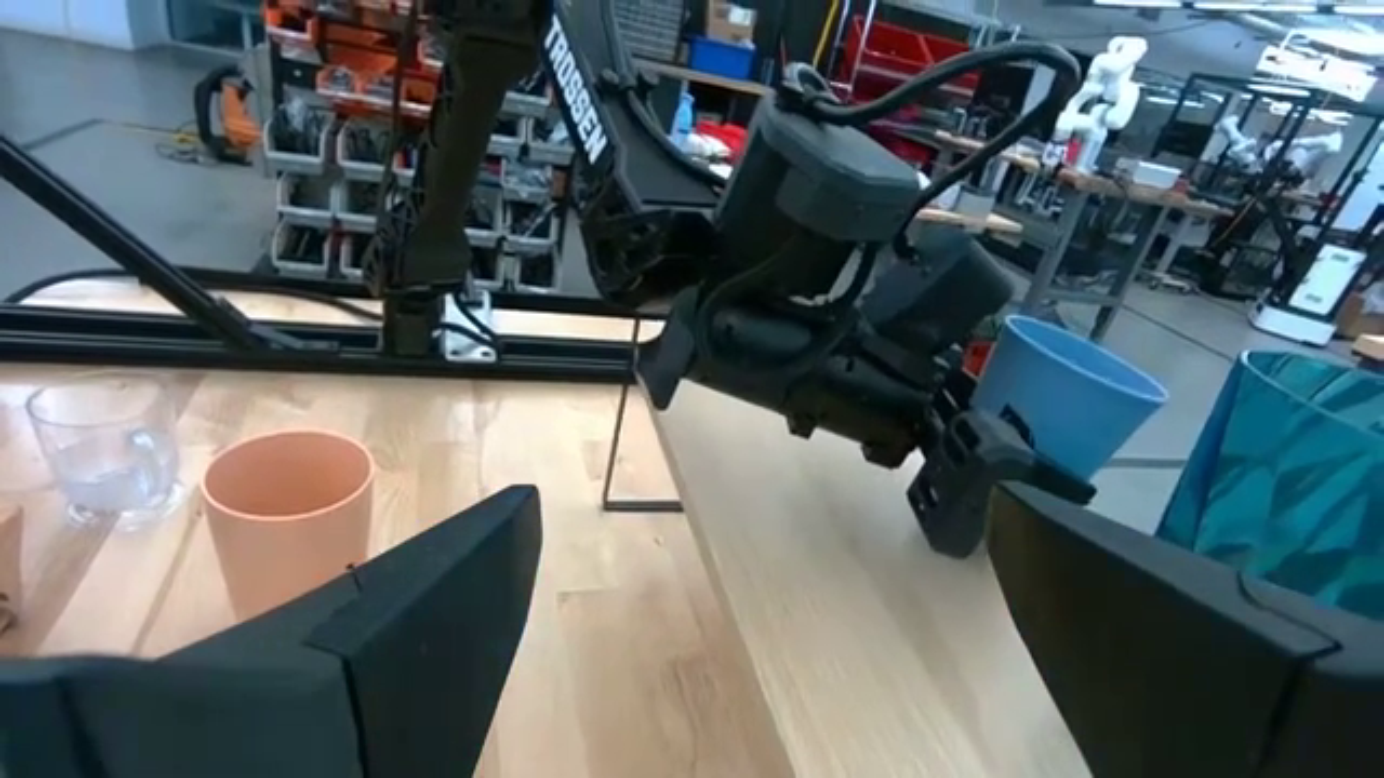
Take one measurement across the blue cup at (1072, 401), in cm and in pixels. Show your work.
True span ≈ 7.0 cm
Edges: (993, 352), (1127, 435)
Span in the image = √((1127 - 993)² + (435 - 352)²) = 158 px
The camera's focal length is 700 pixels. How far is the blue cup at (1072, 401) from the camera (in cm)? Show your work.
Depth = focal length · true span / span in the image = 700 · 7.0 / 158 = 31.0 cm
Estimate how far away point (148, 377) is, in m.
0.610
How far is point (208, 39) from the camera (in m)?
4.566
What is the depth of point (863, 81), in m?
4.742
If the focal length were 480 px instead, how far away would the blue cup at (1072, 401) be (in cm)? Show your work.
Depth = focal length · true span / span in the image = 480 · 7.0 / 158 = 21.3 cm
